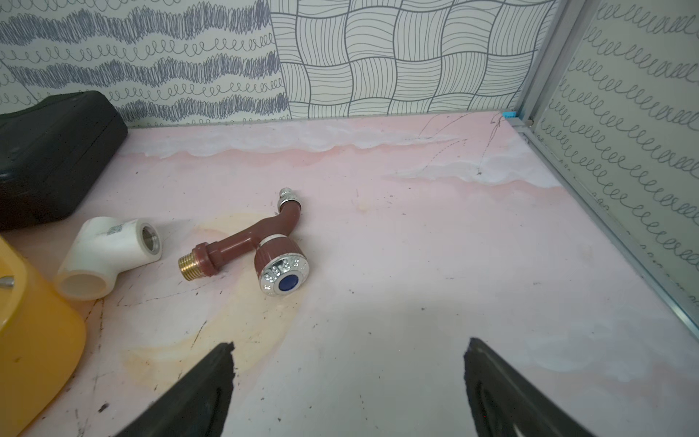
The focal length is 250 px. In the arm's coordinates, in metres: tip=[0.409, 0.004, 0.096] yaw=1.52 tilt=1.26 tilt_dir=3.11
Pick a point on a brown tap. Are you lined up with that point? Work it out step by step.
Brown tap: at (280, 258)
Going straight down, the gripper lands at: (351, 401)
Offset right in the picture ≈ -0.051 m
Offset up in the picture ≈ 0.072 m
Picture right, in the arm's axes = (cos(yaw), sin(yaw)) = (cos(1.52), sin(1.52)) = (0.051, 0.999)
Picture up, in the arm's axes = (-sin(yaw), cos(yaw)) = (-0.999, 0.051)
Move = offset right × picture right + offset up × picture up = -0.051 × (0.051, 0.999) + 0.072 × (-0.999, 0.051) = (-0.075, -0.047) m
Target = tip + move = (0.409, 0.004) + (-0.075, -0.047) = (0.334, -0.043) m
Distance to move = √((-0.075)² + (-0.047)²) = 0.089 m
Lined up (within 0.02 m)? 0.089 ≥ 0.02, so no
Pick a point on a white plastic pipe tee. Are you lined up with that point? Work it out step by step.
White plastic pipe tee: at (113, 246)
Going straight down, the gripper lands at: (351, 401)
Offset right in the picture ≈ -0.191 m
Offset up in the picture ≈ 0.087 m
Picture right, in the arm's axes = (cos(yaw), sin(yaw)) = (cos(1.52), sin(1.52)) = (0.051, 0.999)
Picture up, in the arm's axes = (-sin(yaw), cos(yaw)) = (-0.999, 0.051)
Move = offset right × picture right + offset up × picture up = -0.191 × (0.051, 0.999) + 0.087 × (-0.999, 0.051) = (-0.097, -0.186) m
Target = tip + move = (0.409, 0.004) + (-0.097, -0.186) = (0.312, -0.182) m
Distance to move = √((-0.097)² + (-0.186)²) = 0.210 m
Lined up (within 0.02 m)? 0.210 ≥ 0.02, so no
